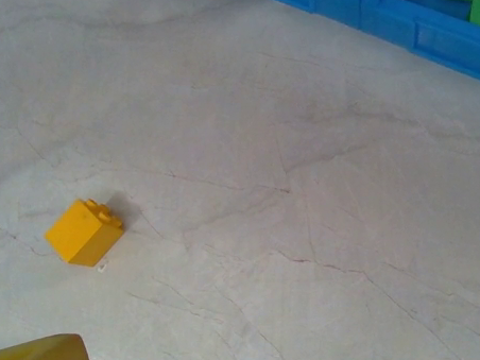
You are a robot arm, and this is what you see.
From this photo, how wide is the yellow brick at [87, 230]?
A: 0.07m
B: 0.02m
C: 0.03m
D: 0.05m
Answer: D
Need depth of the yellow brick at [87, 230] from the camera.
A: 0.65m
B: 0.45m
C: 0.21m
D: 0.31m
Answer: D
